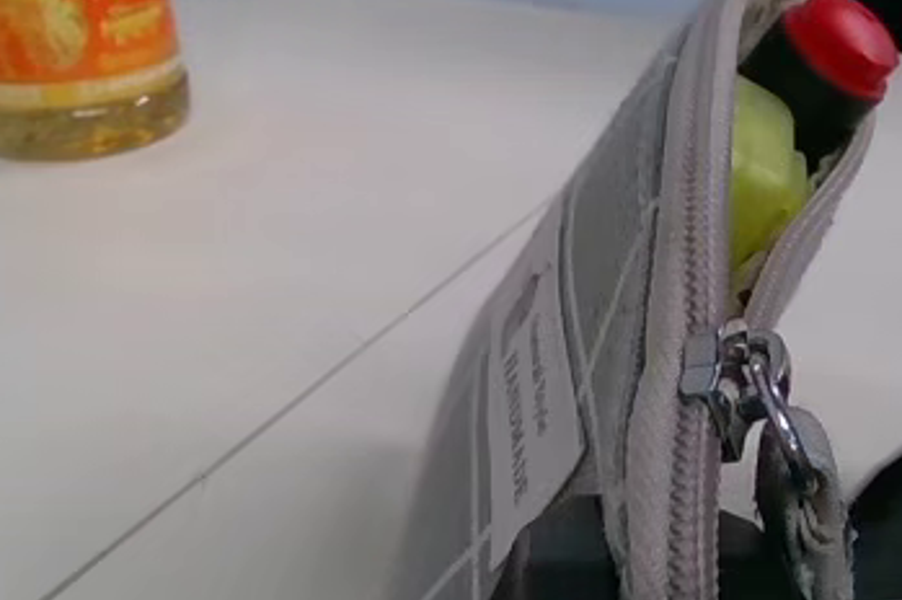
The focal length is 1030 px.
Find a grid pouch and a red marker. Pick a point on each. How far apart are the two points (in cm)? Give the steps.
Grid pouch: at (575, 293), depth ≈ 12.1 cm
Red marker: at (833, 55), depth ≈ 12.9 cm
Difference in the image plane ≈ 4.6 cm
Depth difference = 12.9 - 12.1 = 0.8 cm
Straight-line distance = √(difference in the image plane² + depth difference²) = √(4.6² + 0.8²) = 4.7 cm
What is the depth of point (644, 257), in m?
0.10
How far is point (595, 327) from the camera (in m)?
0.11
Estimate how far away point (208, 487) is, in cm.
26.1
